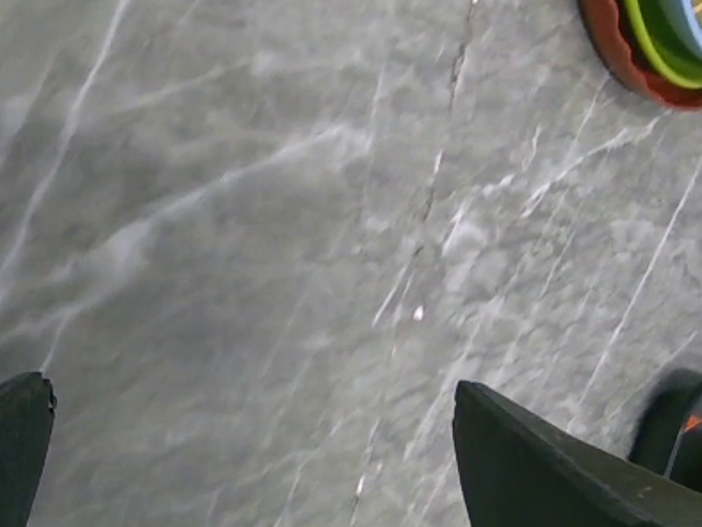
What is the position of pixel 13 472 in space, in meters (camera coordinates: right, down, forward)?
(-0.061, 0.038, 0.119)

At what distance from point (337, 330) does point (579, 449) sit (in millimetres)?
142

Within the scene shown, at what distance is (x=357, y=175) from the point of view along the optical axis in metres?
0.234

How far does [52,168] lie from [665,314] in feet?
1.132

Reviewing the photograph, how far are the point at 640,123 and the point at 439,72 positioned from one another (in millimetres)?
141

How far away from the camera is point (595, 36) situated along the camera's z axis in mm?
300

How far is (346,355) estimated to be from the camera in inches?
9.69

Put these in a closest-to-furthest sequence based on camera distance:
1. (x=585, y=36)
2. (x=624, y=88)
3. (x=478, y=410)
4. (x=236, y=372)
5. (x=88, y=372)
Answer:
(x=478, y=410), (x=88, y=372), (x=236, y=372), (x=585, y=36), (x=624, y=88)

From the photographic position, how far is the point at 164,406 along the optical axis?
0.658ft

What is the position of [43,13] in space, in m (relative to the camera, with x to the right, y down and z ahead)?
(-0.072, -0.059, 0.160)

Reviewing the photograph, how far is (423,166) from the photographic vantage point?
25.4 cm

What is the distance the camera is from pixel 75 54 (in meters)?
0.167

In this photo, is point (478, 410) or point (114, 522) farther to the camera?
point (114, 522)

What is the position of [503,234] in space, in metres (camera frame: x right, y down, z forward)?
(0.061, -0.011, 0.292)

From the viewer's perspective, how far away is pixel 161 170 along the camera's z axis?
0.615 ft

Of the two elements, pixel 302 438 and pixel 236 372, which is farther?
pixel 302 438

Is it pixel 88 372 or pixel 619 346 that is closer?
pixel 88 372

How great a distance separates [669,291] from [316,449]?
0.812 ft

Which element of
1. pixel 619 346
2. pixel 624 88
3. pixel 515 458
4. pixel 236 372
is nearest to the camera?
pixel 515 458

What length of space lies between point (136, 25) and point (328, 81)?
6.5 cm

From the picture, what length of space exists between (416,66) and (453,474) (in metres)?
0.170

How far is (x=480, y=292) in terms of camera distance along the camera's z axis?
0.290m

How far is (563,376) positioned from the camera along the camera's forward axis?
0.345 m
